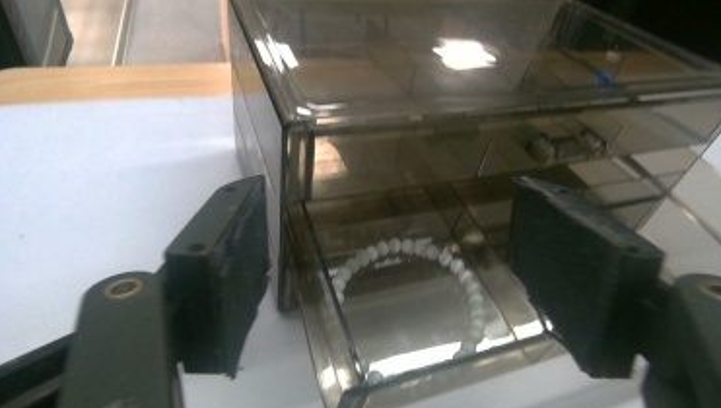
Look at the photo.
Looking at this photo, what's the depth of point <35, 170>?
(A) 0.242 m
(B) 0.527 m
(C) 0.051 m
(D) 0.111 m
A

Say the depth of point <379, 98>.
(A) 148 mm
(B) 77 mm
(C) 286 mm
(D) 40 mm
A

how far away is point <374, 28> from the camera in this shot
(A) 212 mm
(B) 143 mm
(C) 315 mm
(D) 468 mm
A

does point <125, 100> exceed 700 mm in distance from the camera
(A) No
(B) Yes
A

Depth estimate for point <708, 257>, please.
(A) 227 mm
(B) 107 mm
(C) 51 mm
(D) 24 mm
A

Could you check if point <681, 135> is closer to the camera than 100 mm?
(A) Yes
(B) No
B

